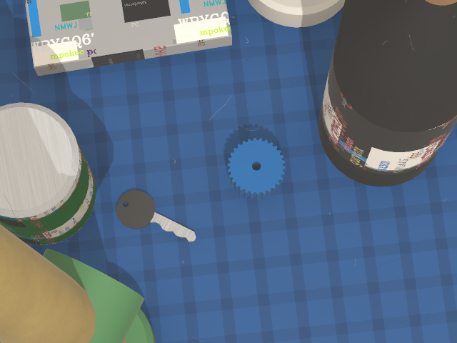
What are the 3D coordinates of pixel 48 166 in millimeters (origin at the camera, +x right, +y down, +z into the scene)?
(-112, -3, 844)

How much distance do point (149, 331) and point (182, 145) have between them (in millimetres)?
140

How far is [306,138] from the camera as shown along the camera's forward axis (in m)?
0.960

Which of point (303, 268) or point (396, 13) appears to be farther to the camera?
point (303, 268)

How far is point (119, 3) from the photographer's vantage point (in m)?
0.961

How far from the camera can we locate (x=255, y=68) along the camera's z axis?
3.189ft

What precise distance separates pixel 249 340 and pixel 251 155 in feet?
0.417

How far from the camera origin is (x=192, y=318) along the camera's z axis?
933 mm

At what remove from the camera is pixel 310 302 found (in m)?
0.935

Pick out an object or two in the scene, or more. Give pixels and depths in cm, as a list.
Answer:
- can (42,176): 84.3 cm
- gear (260,160): 93.9 cm

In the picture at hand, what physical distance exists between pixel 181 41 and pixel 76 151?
14.5 centimetres

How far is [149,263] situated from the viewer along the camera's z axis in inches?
37.08

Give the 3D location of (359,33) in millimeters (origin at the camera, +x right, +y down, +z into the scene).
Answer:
(70, -73, 722)

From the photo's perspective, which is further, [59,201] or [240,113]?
[240,113]

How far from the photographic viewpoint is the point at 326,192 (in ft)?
3.123

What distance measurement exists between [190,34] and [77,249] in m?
0.169

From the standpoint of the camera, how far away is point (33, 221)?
85.6 cm

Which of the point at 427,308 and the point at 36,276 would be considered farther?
the point at 427,308
